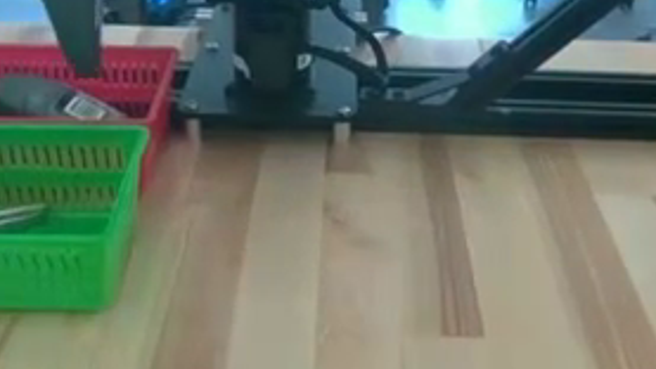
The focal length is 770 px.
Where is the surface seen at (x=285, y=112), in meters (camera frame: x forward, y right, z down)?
(0.550, -0.030, -0.049)

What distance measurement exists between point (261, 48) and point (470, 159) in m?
0.163

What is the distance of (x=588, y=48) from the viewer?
0.689m

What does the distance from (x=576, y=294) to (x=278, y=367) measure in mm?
173

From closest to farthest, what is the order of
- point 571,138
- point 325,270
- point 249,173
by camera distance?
point 325,270 < point 249,173 < point 571,138

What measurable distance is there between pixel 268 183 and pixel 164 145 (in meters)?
0.090

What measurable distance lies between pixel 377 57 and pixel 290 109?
8.0cm

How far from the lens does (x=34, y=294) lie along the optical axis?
386mm

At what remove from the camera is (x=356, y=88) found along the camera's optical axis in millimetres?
572

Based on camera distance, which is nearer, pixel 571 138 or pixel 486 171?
pixel 486 171

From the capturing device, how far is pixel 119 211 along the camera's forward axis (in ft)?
1.293

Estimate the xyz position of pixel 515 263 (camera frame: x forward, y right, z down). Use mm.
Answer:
(443, 108, 47)

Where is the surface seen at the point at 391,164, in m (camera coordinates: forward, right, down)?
(0.536, 0.044, -0.012)

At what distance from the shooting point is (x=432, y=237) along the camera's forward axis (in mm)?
463

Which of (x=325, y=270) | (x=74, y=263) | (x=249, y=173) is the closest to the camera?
(x=74, y=263)

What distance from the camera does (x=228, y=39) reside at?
0.608 m

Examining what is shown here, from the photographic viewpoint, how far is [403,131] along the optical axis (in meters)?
0.573

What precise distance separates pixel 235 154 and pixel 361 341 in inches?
7.91

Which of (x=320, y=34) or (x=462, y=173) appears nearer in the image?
(x=462, y=173)

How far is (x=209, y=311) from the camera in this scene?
0.404m

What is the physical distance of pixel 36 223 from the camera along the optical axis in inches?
18.25

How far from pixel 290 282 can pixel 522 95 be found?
257 mm

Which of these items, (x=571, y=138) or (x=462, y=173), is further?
(x=571, y=138)
